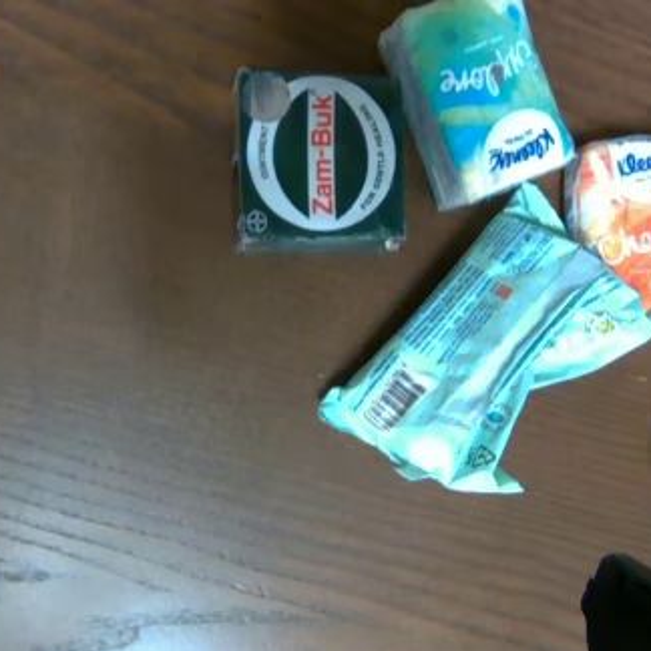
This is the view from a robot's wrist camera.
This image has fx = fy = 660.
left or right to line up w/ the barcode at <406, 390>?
right
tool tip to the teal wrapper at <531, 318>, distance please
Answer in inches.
about 7.2 inches
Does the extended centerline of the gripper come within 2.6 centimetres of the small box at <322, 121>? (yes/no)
no
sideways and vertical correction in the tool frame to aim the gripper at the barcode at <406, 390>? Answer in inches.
2.1 inches right / 1.8 inches down
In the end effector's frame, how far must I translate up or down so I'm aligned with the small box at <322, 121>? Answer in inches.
1.8 inches up
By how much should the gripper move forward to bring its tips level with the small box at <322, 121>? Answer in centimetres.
about 18.2 centimetres
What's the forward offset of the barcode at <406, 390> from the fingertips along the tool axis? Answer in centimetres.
about 14.4 centimetres
